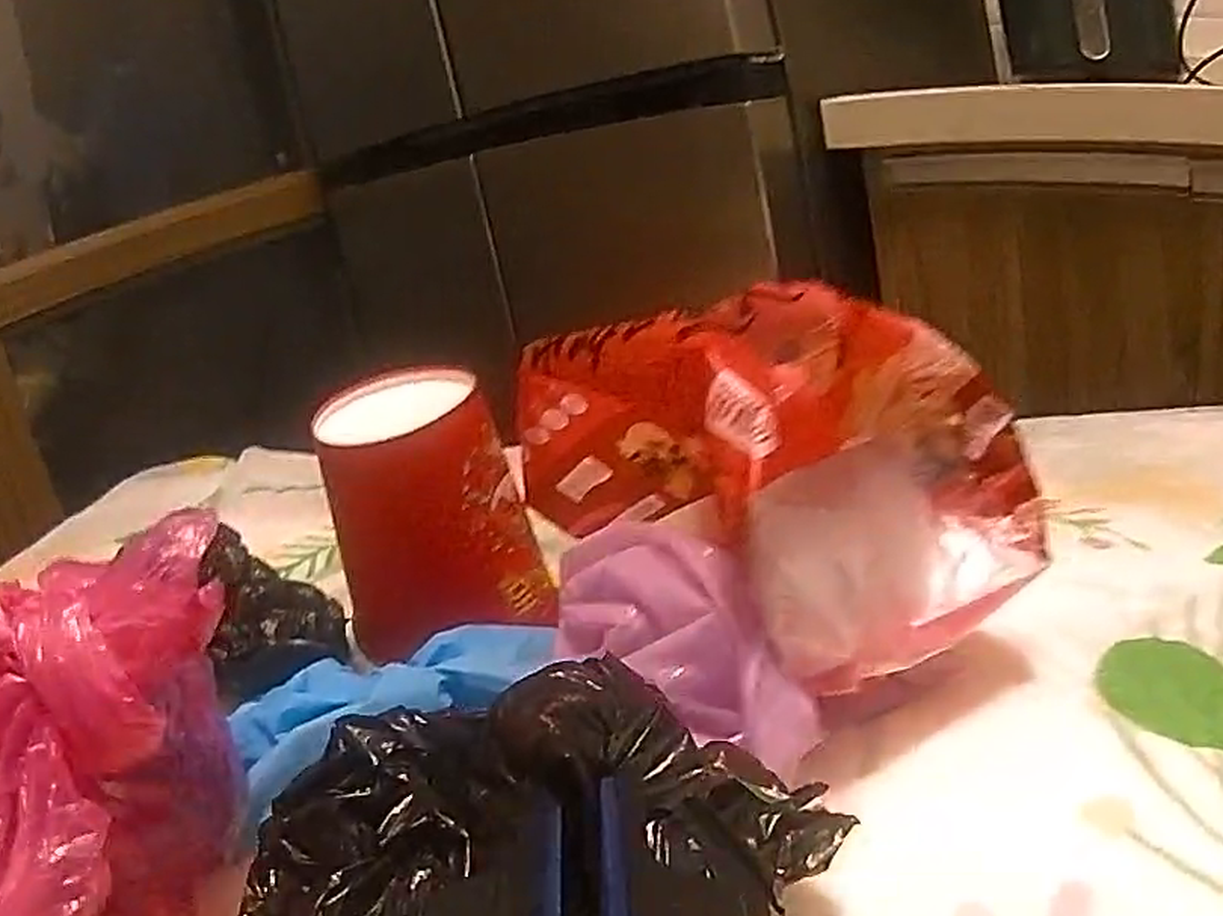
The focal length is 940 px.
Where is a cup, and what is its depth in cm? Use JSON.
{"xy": [428, 509], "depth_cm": 26.3}
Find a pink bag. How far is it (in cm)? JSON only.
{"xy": [83, 794], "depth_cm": 16.8}
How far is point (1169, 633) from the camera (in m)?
0.245
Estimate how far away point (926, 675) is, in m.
0.241
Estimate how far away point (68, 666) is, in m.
0.164
